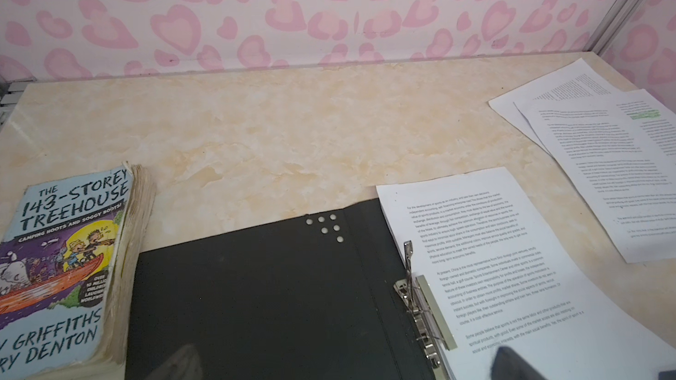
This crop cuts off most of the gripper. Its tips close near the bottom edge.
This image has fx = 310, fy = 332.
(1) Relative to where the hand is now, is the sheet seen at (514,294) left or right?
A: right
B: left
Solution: A
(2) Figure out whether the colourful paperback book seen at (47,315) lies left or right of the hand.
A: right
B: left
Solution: B
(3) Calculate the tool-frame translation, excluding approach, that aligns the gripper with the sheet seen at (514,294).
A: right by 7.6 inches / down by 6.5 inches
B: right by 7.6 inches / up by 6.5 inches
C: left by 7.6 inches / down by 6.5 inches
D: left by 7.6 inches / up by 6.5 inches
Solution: A
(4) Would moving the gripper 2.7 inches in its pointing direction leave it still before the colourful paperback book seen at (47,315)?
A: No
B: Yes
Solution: B
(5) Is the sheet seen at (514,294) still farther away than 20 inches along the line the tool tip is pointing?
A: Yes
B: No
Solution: B
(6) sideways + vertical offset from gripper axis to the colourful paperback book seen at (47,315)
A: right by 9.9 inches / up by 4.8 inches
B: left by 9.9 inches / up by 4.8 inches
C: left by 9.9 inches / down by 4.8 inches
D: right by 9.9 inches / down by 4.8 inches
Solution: C
